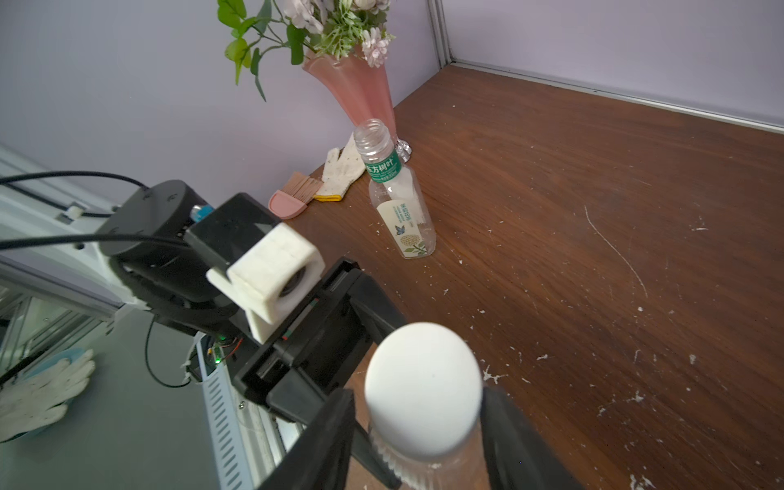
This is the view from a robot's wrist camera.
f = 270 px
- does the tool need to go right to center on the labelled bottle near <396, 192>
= no
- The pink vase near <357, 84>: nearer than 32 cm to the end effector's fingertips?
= no
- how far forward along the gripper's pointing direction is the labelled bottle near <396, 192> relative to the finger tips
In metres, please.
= 0.273
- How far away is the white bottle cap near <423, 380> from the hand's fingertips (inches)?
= 0.7
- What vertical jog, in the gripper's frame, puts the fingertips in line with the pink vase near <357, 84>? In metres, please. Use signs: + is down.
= -0.109
